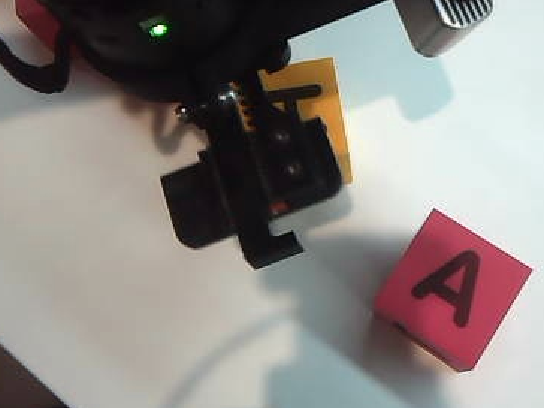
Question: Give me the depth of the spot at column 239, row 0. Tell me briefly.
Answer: Measured from the camera, the spot at column 239, row 0 is 19.8 centimetres away.

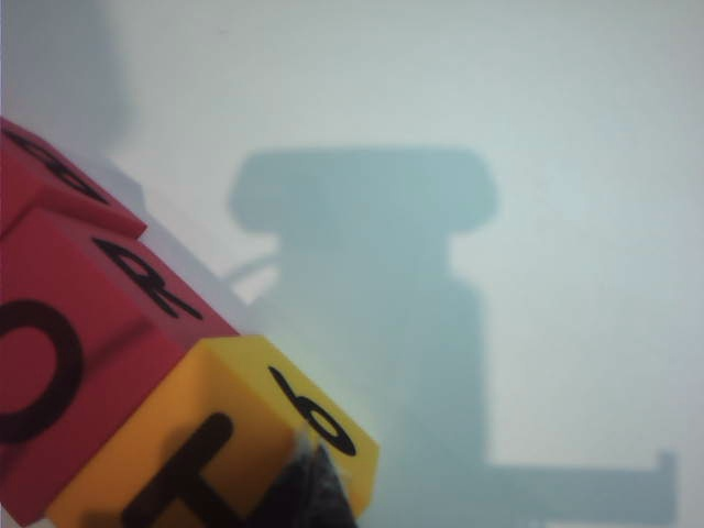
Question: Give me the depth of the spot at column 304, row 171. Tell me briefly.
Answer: Measured from the camera, the spot at column 304, row 171 is 16.3 centimetres away.

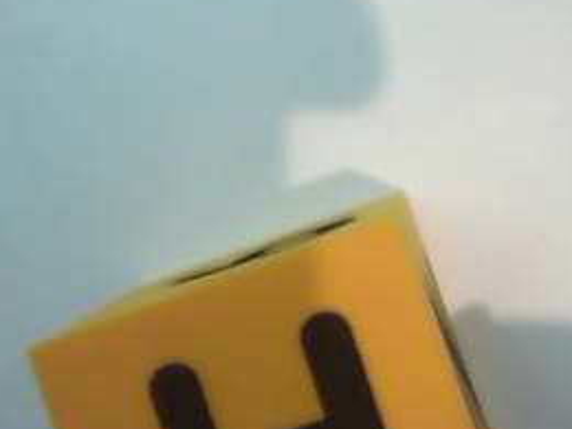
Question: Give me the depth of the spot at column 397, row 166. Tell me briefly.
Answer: Measured from the camera, the spot at column 397, row 166 is 17.4 centimetres away.

